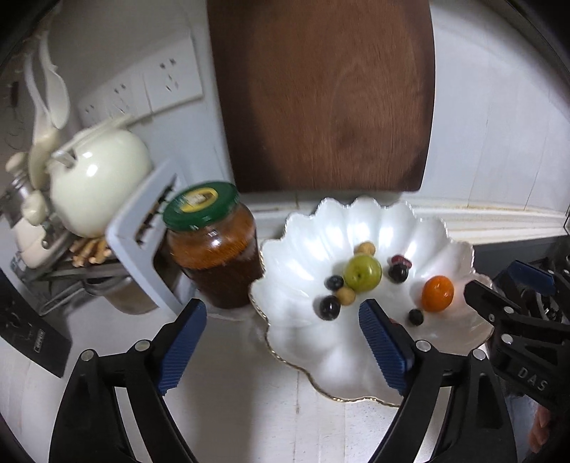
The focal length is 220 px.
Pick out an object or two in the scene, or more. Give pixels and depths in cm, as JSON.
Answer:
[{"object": "cream teapot", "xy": [100, 185], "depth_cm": 17.3}, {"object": "green-lidded jar", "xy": [214, 246], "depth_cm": 20.3}, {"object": "white scalloped dish", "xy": [303, 246], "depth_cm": 29.1}, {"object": "dark wooden board", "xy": [321, 96], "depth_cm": 20.6}, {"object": "grey rack", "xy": [143, 242], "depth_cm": 19.0}]

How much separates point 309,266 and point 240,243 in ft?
0.366

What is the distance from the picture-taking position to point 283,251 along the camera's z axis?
271 mm

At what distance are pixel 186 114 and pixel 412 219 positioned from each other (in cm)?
36.1

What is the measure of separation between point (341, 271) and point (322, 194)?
120 mm

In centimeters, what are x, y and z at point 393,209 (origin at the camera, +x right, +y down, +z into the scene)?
(17.0, -4.9, 30.2)

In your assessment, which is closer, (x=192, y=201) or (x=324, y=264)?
(x=192, y=201)

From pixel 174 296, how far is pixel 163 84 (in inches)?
11.16

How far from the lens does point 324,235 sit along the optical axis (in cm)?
30.8

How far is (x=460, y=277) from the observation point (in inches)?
8.48

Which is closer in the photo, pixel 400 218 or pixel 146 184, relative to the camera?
pixel 146 184

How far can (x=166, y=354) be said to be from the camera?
66 millimetres

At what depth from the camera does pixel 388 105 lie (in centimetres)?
20.1

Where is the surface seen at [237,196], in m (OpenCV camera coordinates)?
(-0.044, -0.045, 0.209)

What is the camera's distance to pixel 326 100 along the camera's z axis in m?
0.209

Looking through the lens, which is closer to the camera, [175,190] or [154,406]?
[154,406]

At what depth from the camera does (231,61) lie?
0.180m

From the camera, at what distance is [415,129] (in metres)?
0.213
